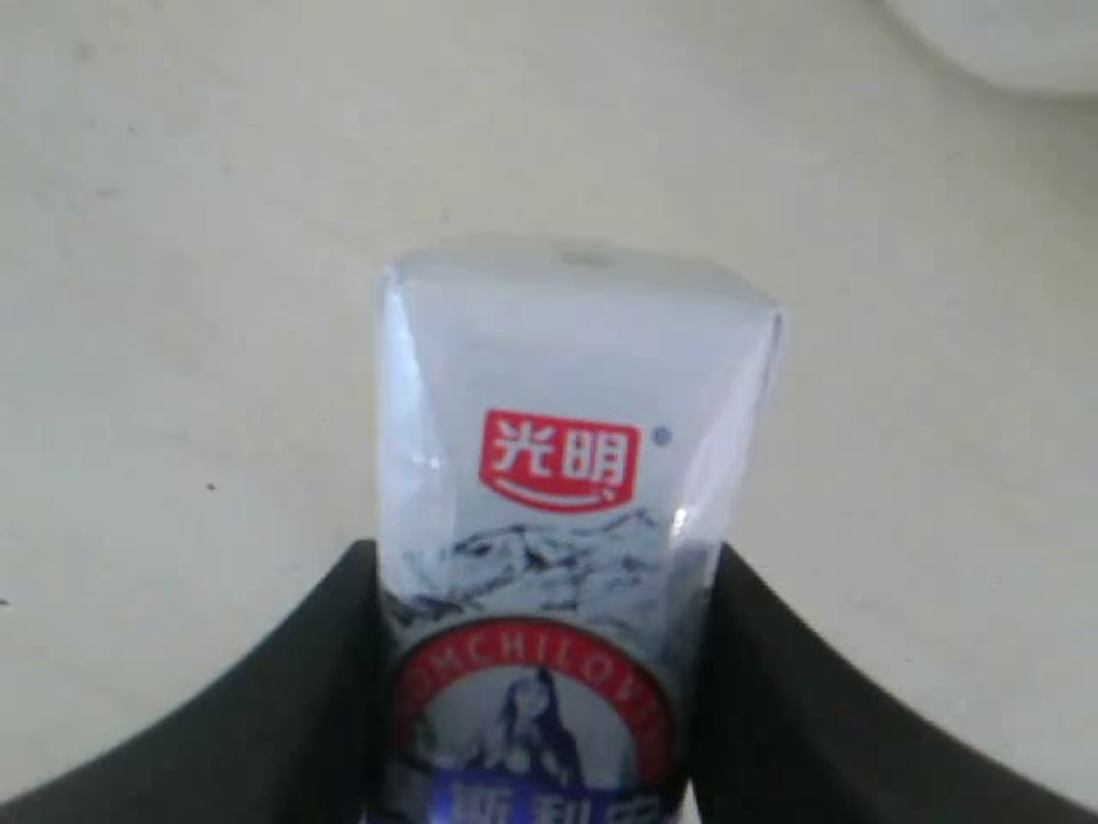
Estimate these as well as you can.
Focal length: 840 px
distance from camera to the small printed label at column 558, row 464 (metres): 0.09
